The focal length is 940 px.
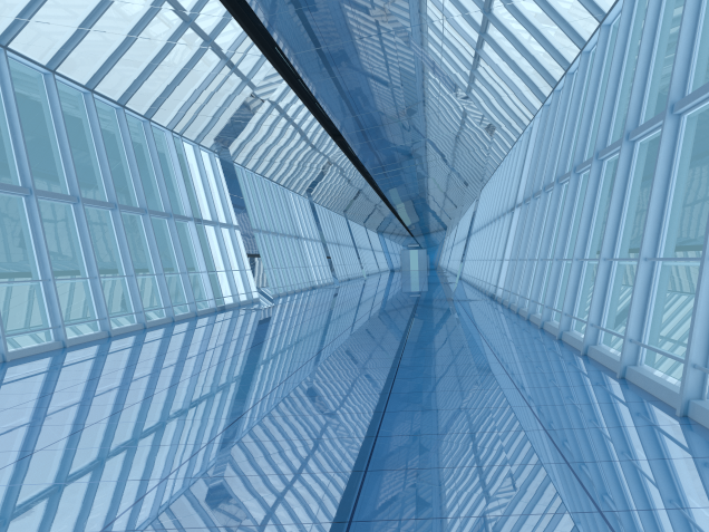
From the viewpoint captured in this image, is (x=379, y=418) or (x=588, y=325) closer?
(x=379, y=418)

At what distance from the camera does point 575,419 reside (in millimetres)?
6436

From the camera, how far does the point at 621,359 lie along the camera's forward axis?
8.35 m

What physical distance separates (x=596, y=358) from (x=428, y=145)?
15967mm

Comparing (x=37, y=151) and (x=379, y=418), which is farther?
(x=37, y=151)

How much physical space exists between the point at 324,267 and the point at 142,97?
2609 cm

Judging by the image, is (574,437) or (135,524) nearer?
(135,524)

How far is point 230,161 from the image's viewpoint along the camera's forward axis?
26922 millimetres

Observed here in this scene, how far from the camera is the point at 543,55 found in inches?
623

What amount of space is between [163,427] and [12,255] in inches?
1081

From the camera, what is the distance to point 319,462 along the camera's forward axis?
18.2 feet

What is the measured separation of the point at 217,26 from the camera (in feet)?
34.4

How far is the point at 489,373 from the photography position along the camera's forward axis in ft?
30.1

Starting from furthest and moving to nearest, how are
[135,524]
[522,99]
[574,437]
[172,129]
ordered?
[172,129] → [522,99] → [574,437] → [135,524]

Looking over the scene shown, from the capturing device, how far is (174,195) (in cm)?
3980

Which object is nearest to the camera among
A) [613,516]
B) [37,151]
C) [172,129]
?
[613,516]

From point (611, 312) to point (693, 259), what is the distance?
13005mm

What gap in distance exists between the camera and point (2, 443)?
6.70 m

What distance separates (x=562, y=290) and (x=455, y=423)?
15.6 m

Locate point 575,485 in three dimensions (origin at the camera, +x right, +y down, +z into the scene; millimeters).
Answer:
(1007, 947, 4692)

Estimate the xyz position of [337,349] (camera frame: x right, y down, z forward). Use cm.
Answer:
(-20, 95, 1238)

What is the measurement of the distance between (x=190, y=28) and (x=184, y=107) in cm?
839

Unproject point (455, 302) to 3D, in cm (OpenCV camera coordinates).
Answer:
(243, 82, 2388)
